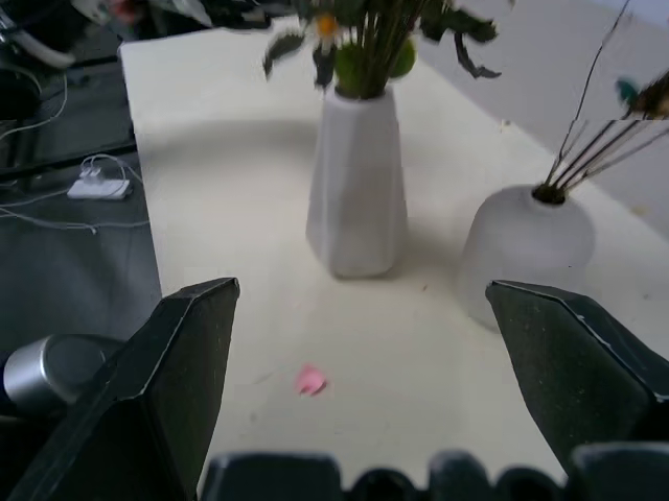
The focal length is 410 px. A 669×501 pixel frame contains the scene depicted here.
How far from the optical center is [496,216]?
0.826 feet

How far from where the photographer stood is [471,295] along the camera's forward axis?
0.29m

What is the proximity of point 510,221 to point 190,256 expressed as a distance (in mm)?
244

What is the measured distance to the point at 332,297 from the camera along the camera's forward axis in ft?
1.03

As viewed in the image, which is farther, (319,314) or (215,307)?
(319,314)

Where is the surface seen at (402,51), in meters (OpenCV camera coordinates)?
(0.039, -0.106, 0.218)

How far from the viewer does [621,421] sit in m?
0.06

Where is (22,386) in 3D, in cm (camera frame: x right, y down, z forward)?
(-27.3, 12.1, 36.5)

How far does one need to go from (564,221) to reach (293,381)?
190mm

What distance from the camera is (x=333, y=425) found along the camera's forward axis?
249mm

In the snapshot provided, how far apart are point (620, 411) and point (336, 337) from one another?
0.773 ft

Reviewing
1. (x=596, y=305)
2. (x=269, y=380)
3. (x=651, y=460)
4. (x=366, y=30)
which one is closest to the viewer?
(x=651, y=460)

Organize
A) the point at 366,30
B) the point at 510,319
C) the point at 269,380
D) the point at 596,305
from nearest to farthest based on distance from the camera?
the point at 596,305
the point at 510,319
the point at 366,30
the point at 269,380

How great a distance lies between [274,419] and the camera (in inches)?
9.93

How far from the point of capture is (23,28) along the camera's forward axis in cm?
31.4

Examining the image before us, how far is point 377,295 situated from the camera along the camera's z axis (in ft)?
1.03

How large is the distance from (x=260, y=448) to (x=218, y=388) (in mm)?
176

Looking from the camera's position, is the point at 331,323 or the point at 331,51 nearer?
the point at 331,51

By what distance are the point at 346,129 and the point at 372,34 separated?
0.169ft

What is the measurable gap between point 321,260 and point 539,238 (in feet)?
0.51

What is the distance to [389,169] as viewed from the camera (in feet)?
0.85

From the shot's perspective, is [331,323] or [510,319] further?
[331,323]

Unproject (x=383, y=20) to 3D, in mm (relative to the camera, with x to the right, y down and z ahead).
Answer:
(26, -113, 201)
